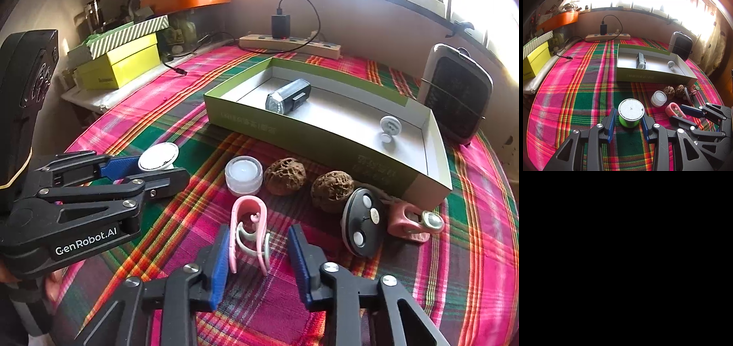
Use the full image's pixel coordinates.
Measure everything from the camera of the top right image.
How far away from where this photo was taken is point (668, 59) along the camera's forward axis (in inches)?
11.25

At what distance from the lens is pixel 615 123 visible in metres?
0.116

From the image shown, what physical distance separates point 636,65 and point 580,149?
207 millimetres

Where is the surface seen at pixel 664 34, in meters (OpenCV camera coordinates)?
(0.285, -0.427, 0.473)

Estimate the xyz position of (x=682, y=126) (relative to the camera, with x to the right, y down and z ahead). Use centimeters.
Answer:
(8.3, 5.5, 9.3)

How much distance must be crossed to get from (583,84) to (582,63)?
0.090 metres

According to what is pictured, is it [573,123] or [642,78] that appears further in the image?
[642,78]

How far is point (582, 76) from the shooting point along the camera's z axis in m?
0.170

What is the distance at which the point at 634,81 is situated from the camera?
17.5 centimetres

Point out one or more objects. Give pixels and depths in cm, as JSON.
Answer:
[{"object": "plaid cloth", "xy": [572, 94], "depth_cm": 13.5}, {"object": "green spool", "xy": [631, 113], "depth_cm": 9.6}, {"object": "pink clip", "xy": [674, 110], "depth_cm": 12.7}]

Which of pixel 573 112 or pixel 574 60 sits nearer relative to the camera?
pixel 573 112

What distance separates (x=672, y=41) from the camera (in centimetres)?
26.8

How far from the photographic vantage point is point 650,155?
8.6cm

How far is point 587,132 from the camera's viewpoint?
6.9 cm

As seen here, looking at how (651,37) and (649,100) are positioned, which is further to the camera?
(651,37)

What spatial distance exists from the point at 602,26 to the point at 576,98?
40.9 cm

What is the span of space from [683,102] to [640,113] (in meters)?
0.129

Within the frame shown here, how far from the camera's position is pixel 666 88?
0.492 ft
